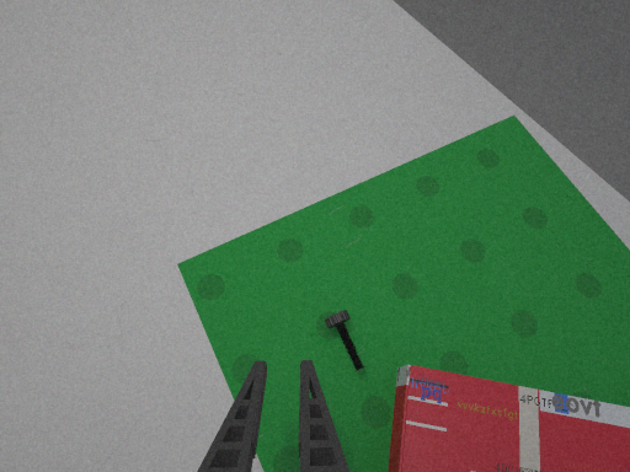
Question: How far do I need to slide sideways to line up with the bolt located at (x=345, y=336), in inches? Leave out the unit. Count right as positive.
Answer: 1.0

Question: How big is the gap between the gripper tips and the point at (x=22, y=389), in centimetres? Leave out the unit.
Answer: 12.6

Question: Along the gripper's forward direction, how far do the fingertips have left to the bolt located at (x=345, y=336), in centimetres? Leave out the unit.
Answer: 3.8

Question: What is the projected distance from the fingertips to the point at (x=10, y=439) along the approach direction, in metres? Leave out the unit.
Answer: 0.011

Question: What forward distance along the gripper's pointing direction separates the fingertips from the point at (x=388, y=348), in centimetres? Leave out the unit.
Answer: 4.1

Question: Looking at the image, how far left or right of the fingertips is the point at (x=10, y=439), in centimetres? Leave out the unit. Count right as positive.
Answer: -12.0

